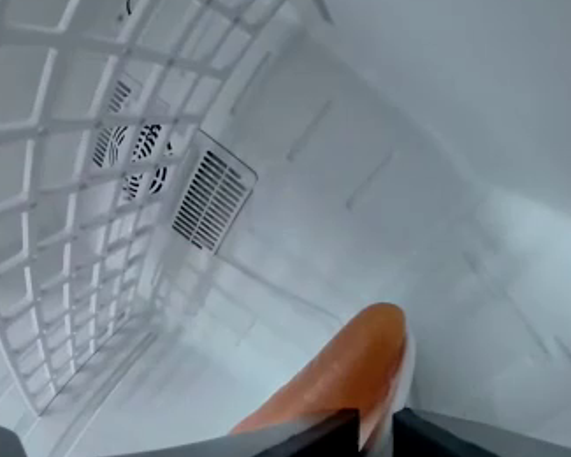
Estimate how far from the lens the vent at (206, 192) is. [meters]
0.254
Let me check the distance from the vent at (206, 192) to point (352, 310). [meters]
0.172
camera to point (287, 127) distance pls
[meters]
0.212
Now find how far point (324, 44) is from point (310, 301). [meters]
0.215
